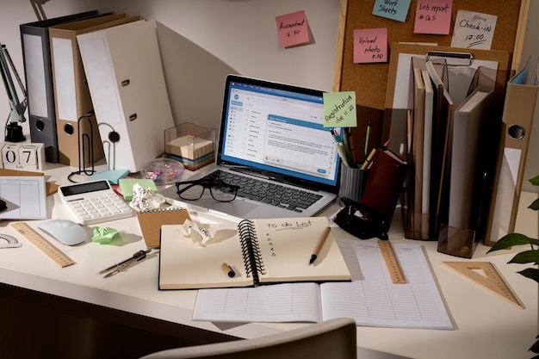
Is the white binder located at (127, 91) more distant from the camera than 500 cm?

no

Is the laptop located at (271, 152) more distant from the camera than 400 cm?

no

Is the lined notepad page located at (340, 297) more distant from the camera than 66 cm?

yes

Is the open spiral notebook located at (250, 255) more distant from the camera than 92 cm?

yes

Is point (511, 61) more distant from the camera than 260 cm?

no

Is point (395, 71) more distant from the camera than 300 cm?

no

